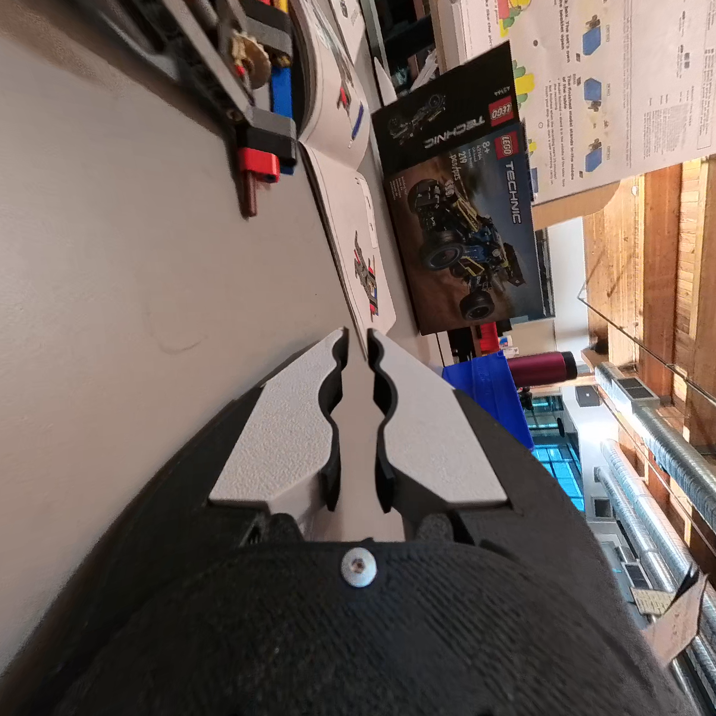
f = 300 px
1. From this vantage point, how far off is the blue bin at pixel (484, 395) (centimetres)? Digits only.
40.1
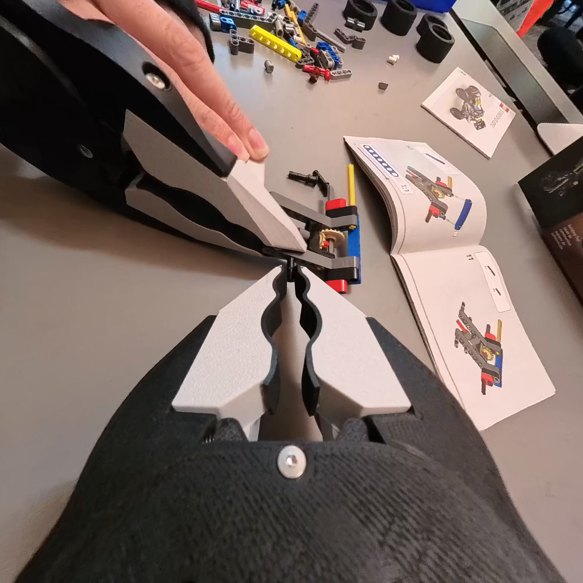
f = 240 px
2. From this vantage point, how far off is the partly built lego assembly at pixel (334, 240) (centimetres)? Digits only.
17.5
